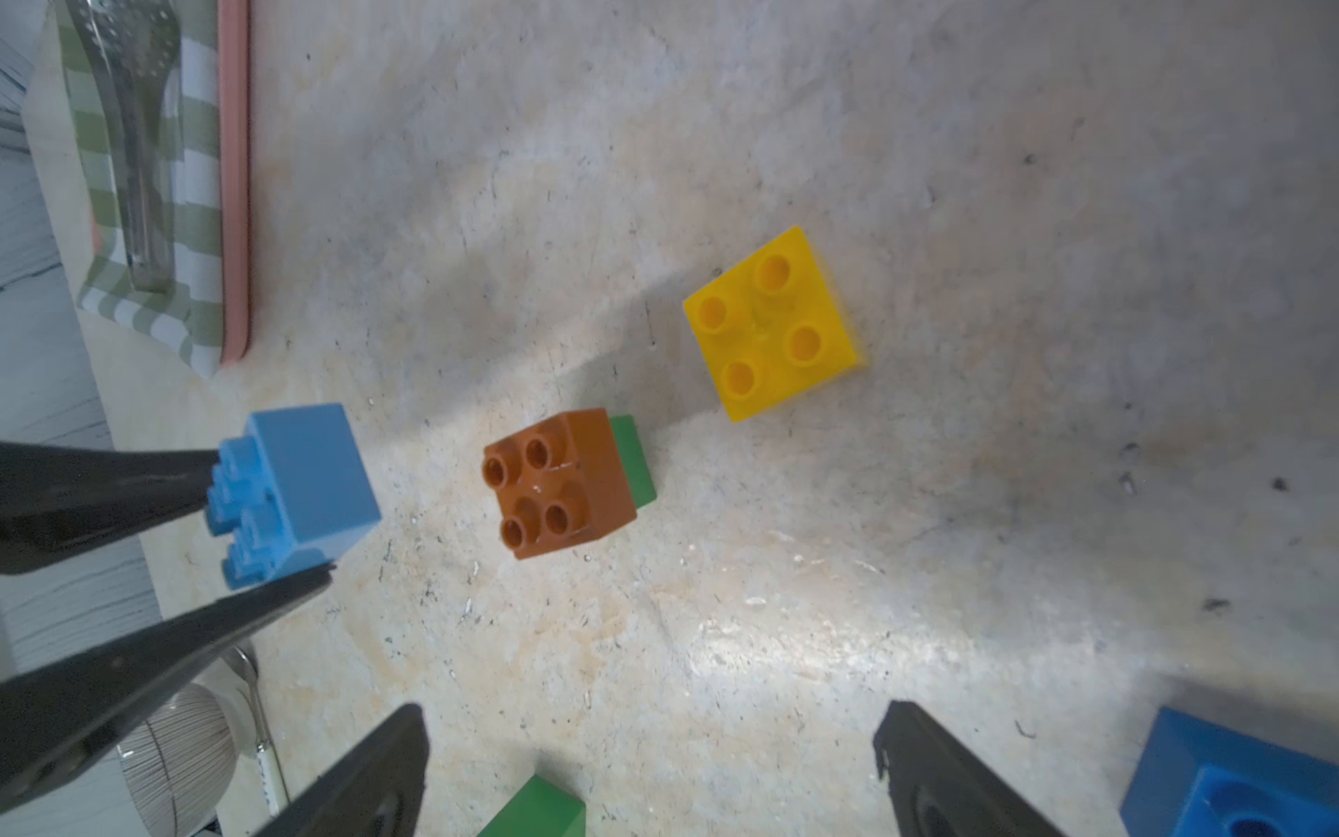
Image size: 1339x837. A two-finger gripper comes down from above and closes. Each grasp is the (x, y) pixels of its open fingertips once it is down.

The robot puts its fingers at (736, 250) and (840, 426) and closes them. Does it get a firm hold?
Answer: Yes

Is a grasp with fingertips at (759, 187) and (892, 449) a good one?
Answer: Yes

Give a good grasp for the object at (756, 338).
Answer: [[707, 381], [888, 280]]

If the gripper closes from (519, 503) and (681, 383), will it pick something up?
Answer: Yes

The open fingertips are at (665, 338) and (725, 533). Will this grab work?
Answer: No

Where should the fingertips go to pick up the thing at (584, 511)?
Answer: [[565, 386], [616, 557]]

